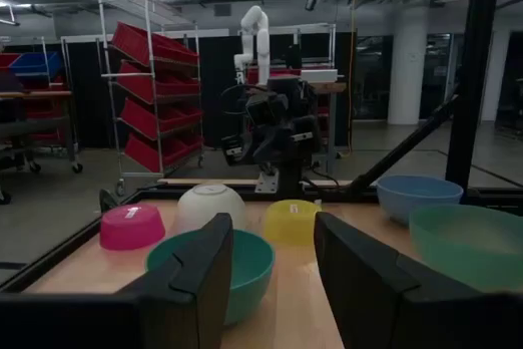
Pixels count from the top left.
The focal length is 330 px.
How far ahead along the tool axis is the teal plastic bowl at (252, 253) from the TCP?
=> Around 0.266 m forward.
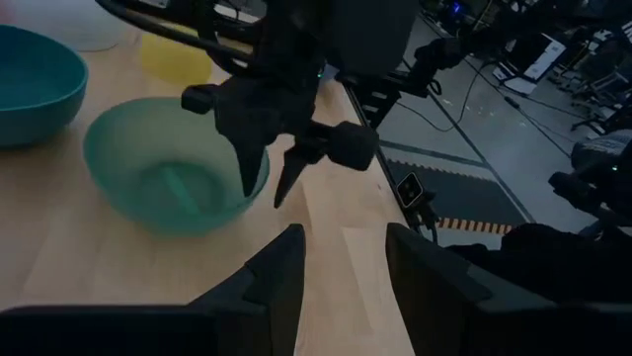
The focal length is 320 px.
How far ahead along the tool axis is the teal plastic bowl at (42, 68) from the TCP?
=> Around 0.281 m forward.
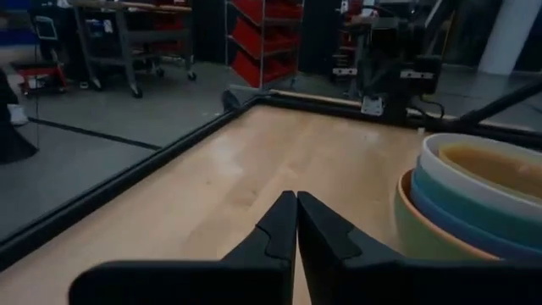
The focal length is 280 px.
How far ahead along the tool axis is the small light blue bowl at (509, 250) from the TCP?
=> Around 0.071 m forward.
